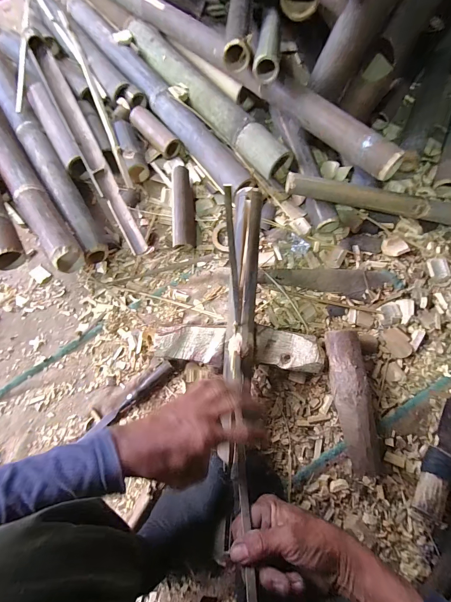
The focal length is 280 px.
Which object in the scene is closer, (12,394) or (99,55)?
(12,394)

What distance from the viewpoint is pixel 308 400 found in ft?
1.866

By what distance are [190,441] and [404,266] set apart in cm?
58.9

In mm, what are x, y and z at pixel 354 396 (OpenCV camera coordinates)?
(229, 169, 505)

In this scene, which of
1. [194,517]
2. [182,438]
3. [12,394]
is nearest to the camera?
[182,438]

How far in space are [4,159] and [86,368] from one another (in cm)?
49.7

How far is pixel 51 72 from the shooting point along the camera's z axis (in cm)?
71.1

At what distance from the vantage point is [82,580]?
0.207 m

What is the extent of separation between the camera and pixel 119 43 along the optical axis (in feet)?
2.475

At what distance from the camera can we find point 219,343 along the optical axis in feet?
1.810

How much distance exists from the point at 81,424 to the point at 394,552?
24.16 inches

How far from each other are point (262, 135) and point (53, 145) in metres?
0.504

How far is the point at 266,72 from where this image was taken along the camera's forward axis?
1.714 ft

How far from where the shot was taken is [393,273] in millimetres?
631

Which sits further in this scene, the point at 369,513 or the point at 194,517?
the point at 369,513

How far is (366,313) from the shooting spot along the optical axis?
608 millimetres

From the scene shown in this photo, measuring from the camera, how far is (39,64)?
2.351ft

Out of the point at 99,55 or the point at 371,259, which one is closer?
the point at 371,259

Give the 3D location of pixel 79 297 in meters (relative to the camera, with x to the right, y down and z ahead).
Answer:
(-0.329, -0.008, 0.639)

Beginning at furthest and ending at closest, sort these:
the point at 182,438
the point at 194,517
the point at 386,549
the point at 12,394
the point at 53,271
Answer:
1. the point at 53,271
2. the point at 12,394
3. the point at 386,549
4. the point at 194,517
5. the point at 182,438

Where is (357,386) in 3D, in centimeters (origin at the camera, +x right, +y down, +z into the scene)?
(23.8, 15.3, 51.1)

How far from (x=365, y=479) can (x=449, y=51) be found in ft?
3.481

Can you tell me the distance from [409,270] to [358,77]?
1.353ft
